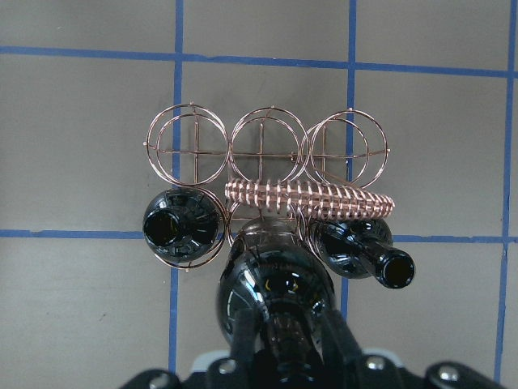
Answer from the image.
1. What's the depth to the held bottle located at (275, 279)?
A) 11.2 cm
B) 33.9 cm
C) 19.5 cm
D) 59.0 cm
C
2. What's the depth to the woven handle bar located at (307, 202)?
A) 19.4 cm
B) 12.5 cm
A
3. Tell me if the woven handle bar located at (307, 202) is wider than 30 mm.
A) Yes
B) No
B
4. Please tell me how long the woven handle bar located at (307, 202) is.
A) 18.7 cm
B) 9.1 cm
B
